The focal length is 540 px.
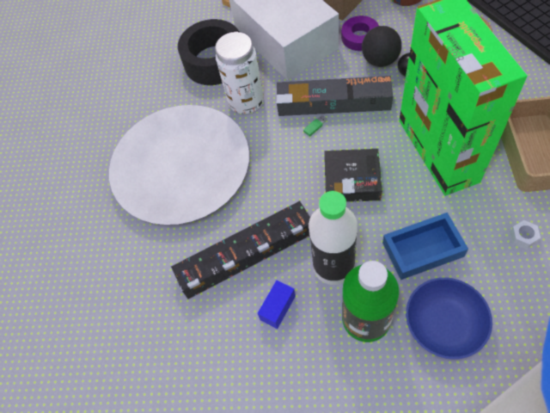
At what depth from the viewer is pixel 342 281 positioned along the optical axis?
0.744 m

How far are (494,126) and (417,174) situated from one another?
16.8cm

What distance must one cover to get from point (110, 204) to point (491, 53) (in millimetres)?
584

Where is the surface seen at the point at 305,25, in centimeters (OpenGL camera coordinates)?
(5.0, 29.7, -88.6)

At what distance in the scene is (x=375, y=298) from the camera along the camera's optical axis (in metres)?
0.598

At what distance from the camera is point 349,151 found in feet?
2.691

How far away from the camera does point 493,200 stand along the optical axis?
30.97 inches

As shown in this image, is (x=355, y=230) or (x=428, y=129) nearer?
(x=355, y=230)

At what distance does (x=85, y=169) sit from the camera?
88.9 centimetres

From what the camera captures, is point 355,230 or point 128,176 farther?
point 128,176

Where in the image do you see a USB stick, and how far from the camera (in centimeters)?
(314, 126), 87.6 centimeters

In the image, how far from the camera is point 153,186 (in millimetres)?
855

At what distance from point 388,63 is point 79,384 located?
2.229ft

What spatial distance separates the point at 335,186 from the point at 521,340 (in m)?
0.319

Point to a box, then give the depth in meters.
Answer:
(354, 174), 0.800 meters

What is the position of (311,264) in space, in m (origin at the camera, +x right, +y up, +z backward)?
(0.052, -0.083, -0.768)

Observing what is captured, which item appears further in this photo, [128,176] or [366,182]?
[128,176]

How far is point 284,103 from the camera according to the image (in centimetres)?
87.3

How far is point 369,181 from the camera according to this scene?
31.18 inches
